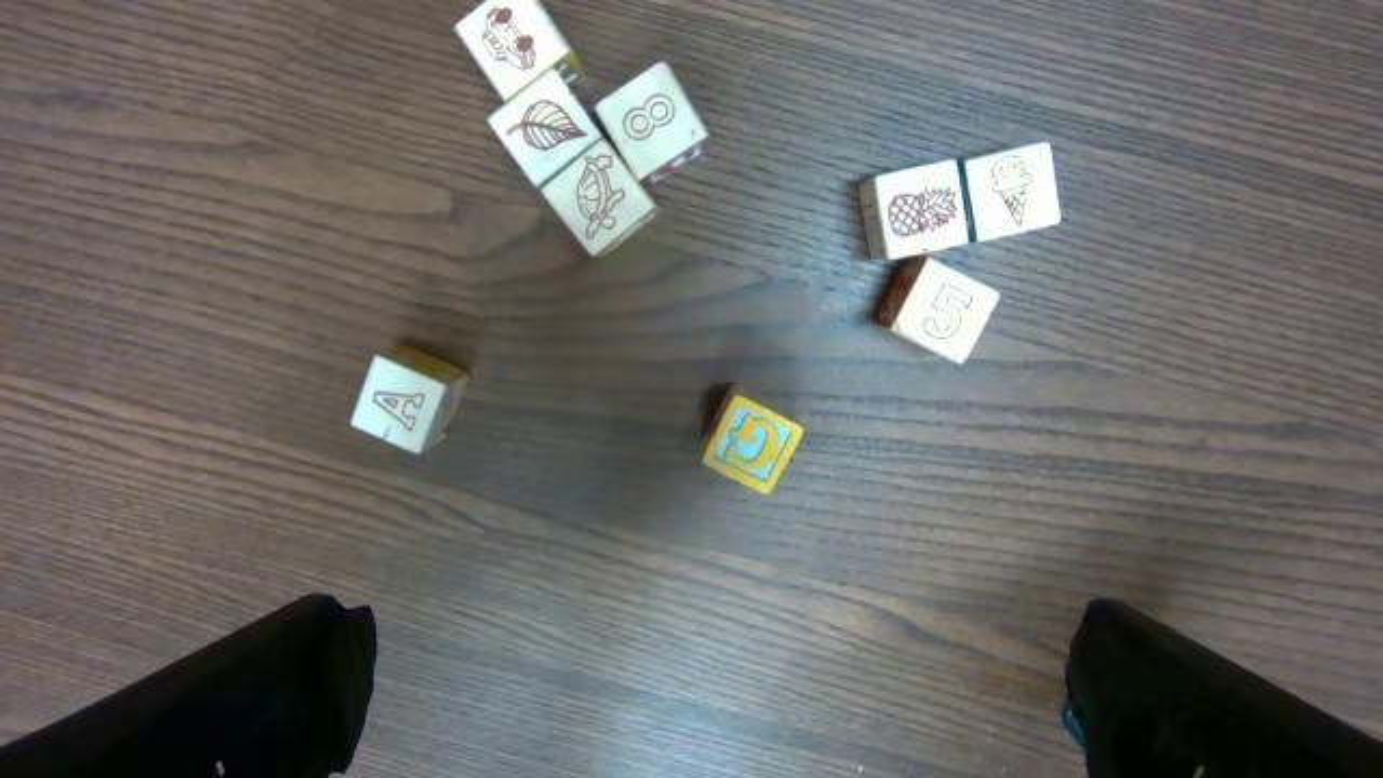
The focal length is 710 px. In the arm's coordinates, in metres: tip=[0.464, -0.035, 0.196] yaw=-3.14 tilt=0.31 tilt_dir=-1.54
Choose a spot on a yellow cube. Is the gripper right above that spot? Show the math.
Yellow cube: at (757, 435)
Going straight down, the gripper lands at: (696, 400)
Error right in the picture ≈ 0.023 m
Error up in the picture ≈ -0.008 m
Picture right, in the arm's axes = (cos(yaw), sin(yaw)) = (cos(-3.14), sin(-3.14)) = (-1.000, -0.002)
Picture up, in the arm's axes = (-sin(yaw), cos(yaw)) = (0.002, -1.000)
Move = error right × picture right + error up × picture up = 0.023 × (-1.000, -0.002) + (-0.008) × (0.002, -1.000) = (-0.023, 0.008) m
Goal = tip + move = (0.464, -0.035) + (-0.023, 0.008) = (0.441, -0.027) m
Distance to move = √((-0.023)² + 0.008²) = 0.024 m
Lined up (within 0.02 m)? 0.024 ≥ 0.02, so no
